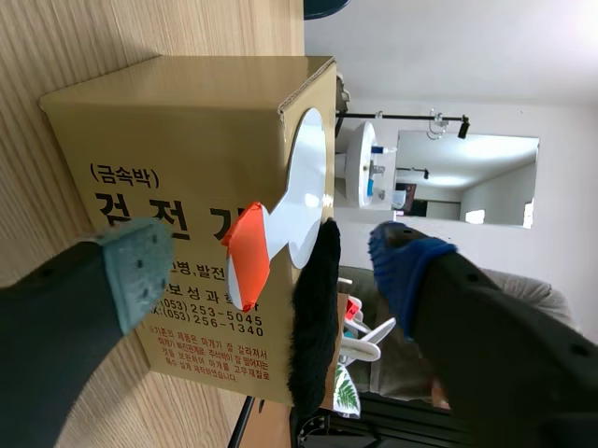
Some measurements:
[request] Between the point at column 80, row 212 and the point at column 263, row 212, which is at greater depth?
[reply] point at column 80, row 212
[request] what is distance between the point at column 464, row 99 and the point at column 479, row 365
I need it in cm. Number only.
[reply] 267.4
[request] Which is at a greater distance from the camera, the point at column 584, row 186 or the point at column 479, row 365?
[reply] point at column 584, row 186
[request] How much distance separates the camera from the point at column 464, row 99, in cm? Number only.
[reply] 240.1
[request] What is the true 3D distance from the point at column 392, row 134 to the point at column 80, row 212, in cm? Number only.
[reply] 260.0
[request] Give me the range from the camera to the point at column 392, row 134. I need it in cm. Number only.
[reply] 258.9
[request] At what distance from the camera does the point at column 16, row 77 appear, in cm? Number only.
[reply] 13.8
